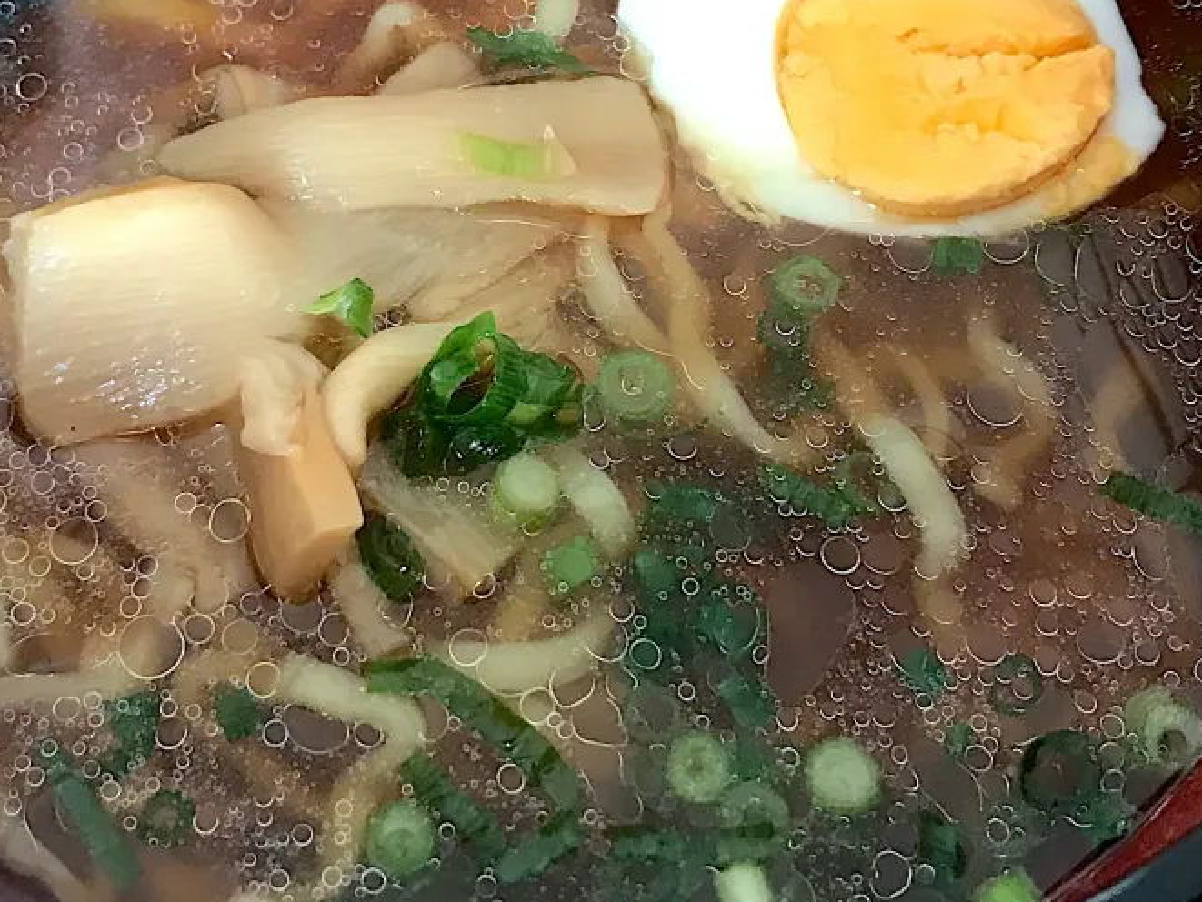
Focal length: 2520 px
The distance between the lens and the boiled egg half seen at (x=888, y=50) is two hundred forty millimetres.
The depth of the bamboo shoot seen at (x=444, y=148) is two hundred thirty-three millimetres.
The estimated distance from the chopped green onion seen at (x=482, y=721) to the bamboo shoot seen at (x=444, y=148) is fifty-two millimetres.
